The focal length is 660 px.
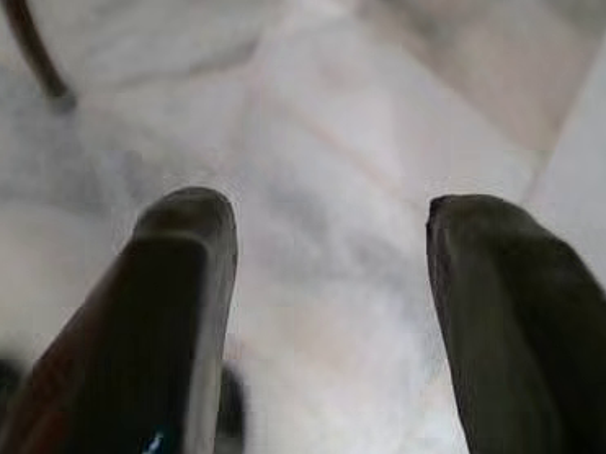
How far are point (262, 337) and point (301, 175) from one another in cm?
16.2

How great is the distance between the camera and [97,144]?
2.105 ft

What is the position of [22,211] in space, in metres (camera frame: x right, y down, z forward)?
(-0.279, -0.016, 0.642)

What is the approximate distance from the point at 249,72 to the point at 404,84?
0.510ft

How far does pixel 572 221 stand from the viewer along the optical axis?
0.646m

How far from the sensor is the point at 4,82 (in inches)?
25.16

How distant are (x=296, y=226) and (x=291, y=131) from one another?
0.094 metres

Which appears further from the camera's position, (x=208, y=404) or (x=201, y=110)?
(x=201, y=110)

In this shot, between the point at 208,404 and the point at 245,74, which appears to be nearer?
the point at 208,404

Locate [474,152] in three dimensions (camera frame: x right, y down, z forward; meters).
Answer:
(0.168, -0.074, 0.645)

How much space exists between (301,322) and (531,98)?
0.317 metres

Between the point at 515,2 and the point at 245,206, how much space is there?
33.7 centimetres

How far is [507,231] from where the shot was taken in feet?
0.265

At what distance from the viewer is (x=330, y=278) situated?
64.6cm

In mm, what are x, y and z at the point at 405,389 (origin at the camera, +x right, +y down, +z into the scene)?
(98, 155, 646)

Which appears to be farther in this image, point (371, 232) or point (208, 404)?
point (371, 232)

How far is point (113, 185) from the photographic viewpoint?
2.109ft

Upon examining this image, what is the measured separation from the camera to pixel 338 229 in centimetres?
64.7

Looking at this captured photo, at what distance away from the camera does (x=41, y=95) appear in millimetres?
640

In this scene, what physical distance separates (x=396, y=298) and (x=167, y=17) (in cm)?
36.0

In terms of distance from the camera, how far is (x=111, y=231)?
0.644m
